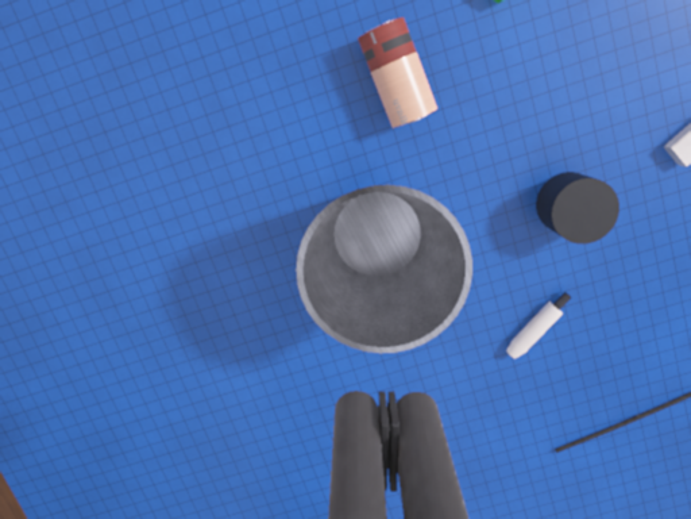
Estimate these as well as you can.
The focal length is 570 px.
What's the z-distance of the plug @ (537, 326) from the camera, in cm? 34.6cm
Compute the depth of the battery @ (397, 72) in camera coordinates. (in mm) 291mm
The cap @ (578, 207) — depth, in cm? 30.6cm
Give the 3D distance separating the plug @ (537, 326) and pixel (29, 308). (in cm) 31.5cm
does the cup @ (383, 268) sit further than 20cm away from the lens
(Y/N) Y
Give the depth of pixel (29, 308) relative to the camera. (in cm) 35.7cm
